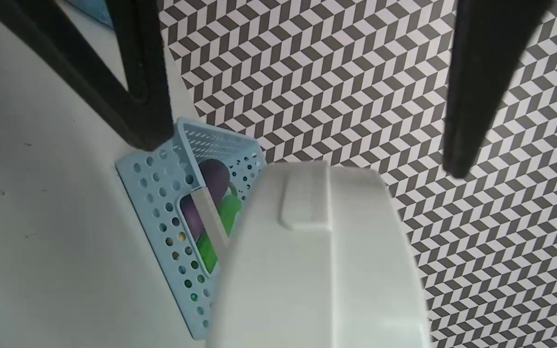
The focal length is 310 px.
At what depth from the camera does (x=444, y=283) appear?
606 mm

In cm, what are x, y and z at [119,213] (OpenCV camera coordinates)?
(-15.7, 3.9, 31.9)

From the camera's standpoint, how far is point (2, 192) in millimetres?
225

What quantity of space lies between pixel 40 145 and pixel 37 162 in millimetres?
17

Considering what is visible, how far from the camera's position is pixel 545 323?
0.597m

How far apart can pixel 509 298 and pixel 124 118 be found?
0.772 meters

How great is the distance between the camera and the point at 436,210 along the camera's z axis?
587 millimetres

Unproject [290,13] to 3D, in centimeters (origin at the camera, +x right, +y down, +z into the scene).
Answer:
(2.4, -24.7, 56.8)

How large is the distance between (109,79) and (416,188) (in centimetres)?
59.0

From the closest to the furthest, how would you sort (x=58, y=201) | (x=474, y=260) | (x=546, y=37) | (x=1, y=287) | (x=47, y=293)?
(x=1, y=287), (x=47, y=293), (x=58, y=201), (x=546, y=37), (x=474, y=260)

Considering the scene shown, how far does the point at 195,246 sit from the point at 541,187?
0.625m

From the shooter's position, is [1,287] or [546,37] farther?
[546,37]

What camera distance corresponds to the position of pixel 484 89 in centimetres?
6.6

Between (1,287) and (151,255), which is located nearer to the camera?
(1,287)

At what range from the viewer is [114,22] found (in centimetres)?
8.1

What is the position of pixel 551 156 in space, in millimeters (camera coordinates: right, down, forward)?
(496, -28, 552)

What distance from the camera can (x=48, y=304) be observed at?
8.48 inches

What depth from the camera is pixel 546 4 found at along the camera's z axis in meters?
0.053

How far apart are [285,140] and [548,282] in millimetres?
591

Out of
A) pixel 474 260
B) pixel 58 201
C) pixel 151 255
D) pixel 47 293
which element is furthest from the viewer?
pixel 474 260

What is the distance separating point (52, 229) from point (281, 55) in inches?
17.42

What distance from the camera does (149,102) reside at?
88mm
